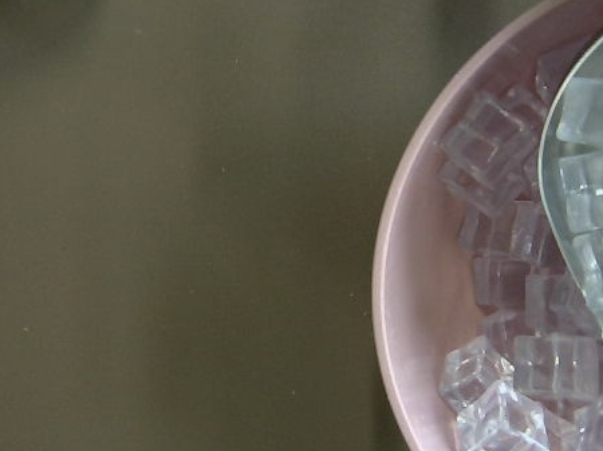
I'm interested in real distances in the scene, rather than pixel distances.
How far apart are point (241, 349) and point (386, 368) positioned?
0.122 meters

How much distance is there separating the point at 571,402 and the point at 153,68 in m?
0.232

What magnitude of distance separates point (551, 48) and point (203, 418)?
0.723 ft

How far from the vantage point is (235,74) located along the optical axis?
294 millimetres

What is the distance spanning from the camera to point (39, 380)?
0.309 metres

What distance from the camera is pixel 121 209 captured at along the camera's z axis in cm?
30.3

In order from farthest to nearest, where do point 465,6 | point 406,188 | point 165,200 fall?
1. point 165,200
2. point 465,6
3. point 406,188

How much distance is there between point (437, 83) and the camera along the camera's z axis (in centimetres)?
28.1

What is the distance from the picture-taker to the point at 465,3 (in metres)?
0.279

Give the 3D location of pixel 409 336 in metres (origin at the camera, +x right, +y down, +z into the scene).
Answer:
(0.038, 0.039, 0.218)

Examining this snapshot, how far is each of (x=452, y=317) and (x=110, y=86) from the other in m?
0.194

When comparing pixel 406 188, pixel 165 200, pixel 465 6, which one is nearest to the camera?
pixel 406 188

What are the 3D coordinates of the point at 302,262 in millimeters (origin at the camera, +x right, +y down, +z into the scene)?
(0, 18, 290)

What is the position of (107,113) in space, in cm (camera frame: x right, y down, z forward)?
(-9.4, -5.5, 30.3)

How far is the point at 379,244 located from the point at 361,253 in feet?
0.330

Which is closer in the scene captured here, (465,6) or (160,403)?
(465,6)

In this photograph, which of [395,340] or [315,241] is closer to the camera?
[395,340]

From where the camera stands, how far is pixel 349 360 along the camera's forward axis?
28.8 centimetres

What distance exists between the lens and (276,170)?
292mm

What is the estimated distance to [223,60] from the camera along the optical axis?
0.295 m

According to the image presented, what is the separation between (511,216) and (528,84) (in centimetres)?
5.1

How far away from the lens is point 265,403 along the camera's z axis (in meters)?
0.293

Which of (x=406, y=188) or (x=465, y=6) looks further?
(x=465, y=6)
